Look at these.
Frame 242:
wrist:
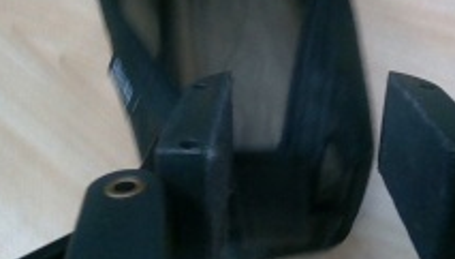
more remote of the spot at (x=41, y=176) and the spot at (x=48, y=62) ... spot at (x=48, y=62)
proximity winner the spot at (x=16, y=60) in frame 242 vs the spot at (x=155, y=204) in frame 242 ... spot at (x=155, y=204) in frame 242
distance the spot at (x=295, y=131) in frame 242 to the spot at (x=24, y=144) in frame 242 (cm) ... 16.0
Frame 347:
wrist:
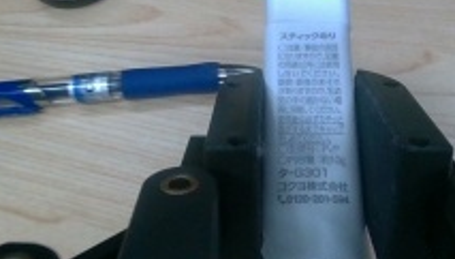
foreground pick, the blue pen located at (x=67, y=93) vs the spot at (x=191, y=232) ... spot at (x=191, y=232)
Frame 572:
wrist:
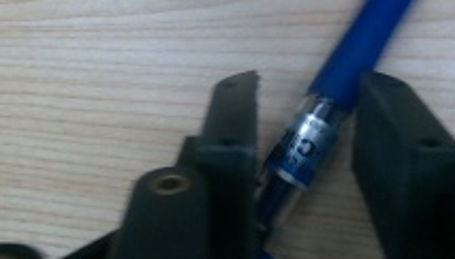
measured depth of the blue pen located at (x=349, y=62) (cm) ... 9.2
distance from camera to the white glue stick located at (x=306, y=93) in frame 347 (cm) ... 10.0
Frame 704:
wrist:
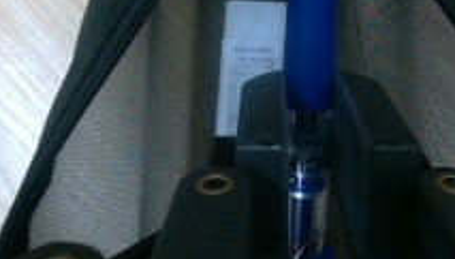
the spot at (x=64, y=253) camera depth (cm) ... 6.5
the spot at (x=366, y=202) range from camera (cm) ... 7.6
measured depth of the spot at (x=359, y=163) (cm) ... 7.8
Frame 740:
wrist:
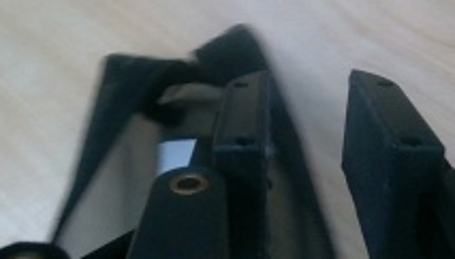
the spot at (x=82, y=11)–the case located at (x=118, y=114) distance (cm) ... 12.7
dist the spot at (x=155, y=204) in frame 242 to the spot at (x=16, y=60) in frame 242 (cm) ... 23.8
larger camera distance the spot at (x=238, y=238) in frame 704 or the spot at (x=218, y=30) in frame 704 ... spot at (x=218, y=30) in frame 704
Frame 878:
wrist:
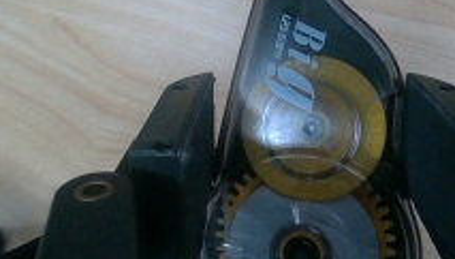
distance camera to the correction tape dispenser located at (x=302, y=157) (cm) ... 9.3
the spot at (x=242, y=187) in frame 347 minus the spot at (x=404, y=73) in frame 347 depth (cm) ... -9.5
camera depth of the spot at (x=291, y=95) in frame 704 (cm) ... 10.3
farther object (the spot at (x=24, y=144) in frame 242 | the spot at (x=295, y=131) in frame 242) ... spot at (x=24, y=144) in frame 242
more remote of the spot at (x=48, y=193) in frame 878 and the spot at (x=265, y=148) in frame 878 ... spot at (x=48, y=193) in frame 878
